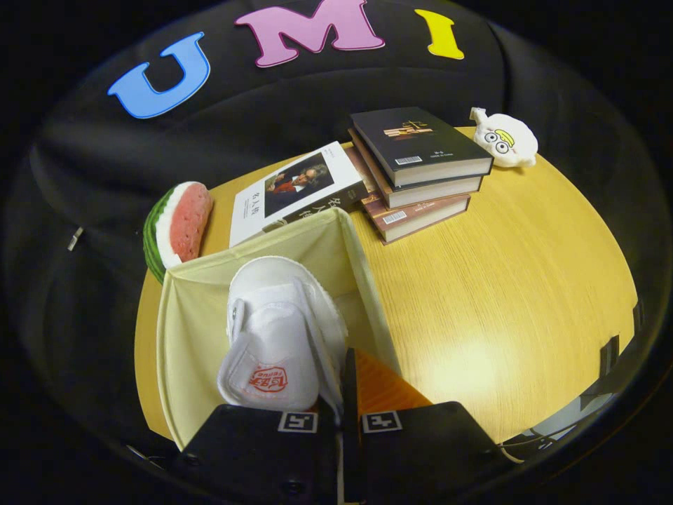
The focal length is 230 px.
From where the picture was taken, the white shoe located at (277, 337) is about 0.119 m away.
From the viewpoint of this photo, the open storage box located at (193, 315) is 0.208 m away.
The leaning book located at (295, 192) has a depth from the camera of 0.375 m.
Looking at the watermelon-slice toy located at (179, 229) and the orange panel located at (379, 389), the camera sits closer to the orange panel.
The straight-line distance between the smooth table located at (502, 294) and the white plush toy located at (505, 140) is 0.369 m.
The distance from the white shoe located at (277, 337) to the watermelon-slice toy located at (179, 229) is 0.406 m.
